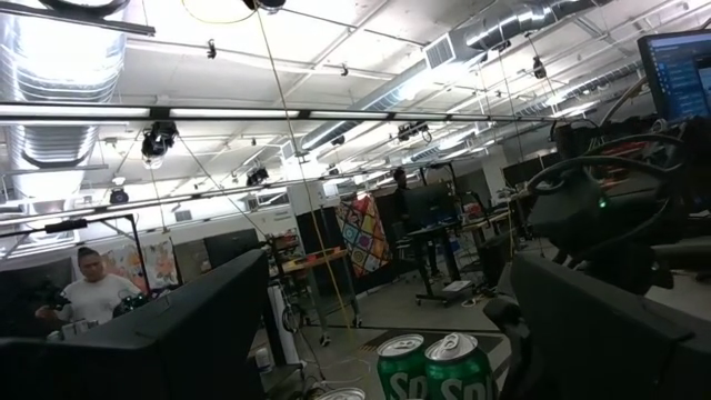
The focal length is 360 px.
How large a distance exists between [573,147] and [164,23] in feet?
9.726

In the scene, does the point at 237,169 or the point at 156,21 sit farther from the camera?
the point at 237,169

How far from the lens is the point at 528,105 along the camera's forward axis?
524.7 cm

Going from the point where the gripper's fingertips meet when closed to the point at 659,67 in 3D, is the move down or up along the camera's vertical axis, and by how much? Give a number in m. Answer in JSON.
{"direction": "up", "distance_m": 0.327}

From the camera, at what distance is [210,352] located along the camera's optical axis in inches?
2.87

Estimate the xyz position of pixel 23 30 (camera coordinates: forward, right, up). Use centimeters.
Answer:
(190.7, -178.6, 92.2)

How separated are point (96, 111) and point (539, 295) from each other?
3.082 meters

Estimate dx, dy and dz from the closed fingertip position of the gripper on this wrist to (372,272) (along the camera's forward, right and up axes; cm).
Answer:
(542.2, 20.6, -104.6)

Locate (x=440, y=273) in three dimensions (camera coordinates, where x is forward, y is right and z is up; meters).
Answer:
(4.958, 1.128, -0.972)

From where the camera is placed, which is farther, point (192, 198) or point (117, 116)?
point (192, 198)

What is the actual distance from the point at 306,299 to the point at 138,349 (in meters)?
4.798

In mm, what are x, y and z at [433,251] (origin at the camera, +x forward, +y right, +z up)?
(4841, 1010, -650)

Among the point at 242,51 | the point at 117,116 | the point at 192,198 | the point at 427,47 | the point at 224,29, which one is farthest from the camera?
the point at 192,198

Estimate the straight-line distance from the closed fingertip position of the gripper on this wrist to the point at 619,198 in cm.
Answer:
32.6

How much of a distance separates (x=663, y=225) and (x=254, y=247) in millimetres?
3428

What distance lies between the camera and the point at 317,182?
18.191 ft

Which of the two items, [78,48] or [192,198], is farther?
[192,198]

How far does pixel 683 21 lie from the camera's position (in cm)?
425.1

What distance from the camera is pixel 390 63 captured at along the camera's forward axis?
431.7cm

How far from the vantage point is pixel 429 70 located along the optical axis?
3946 mm

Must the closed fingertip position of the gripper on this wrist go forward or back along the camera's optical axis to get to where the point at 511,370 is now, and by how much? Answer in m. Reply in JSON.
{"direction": "forward", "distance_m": 0.233}

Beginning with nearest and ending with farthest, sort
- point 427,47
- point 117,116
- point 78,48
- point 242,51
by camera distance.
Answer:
point 78,48, point 117,116, point 242,51, point 427,47

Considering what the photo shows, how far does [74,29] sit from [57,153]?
2017 mm

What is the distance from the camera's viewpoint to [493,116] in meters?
5.260

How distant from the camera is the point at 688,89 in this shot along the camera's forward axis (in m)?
0.832

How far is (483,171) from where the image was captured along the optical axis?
17.476 feet

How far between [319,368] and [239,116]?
2397mm
